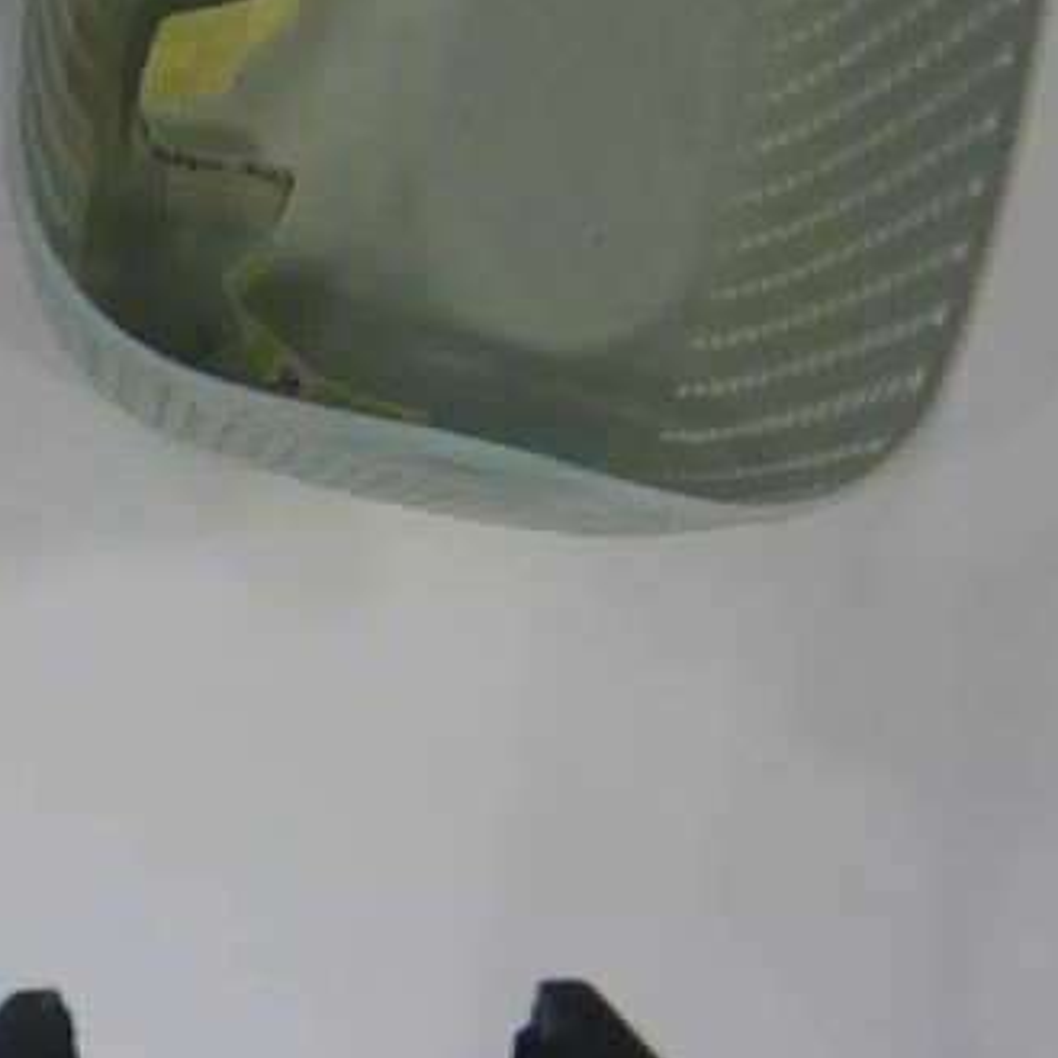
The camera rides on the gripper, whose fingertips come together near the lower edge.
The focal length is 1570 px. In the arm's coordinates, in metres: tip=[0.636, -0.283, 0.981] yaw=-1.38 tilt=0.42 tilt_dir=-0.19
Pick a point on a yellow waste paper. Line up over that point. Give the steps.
Yellow waste paper: at (204, 72)
Going straight down, the gripper lands at: (112, 800)
Offset right in the picture ≈ 0.019 m
Offset up in the picture ≈ 0.142 m
Picture right, in the arm's axes = (cos(yaw), sin(yaw)) = (cos(-1.38), sin(-1.38)) = (0.190, -0.982)
Picture up, in the arm's axes = (-sin(yaw), cos(yaw)) = (0.982, 0.190)
Move = offset right · picture right + offset up · picture up = 0.019 · (0.190, -0.982) + 0.142 · (0.982, 0.190) = (0.143, 0.008) m
New position = tip + move = (0.636, -0.283) + (0.143, 0.008) = (0.779, -0.275) m
Length of the move = √(0.143² + 0.008²) = 0.143 m
Already lined up (within 0.02 m)? 0.143 ≥ 0.02, so no
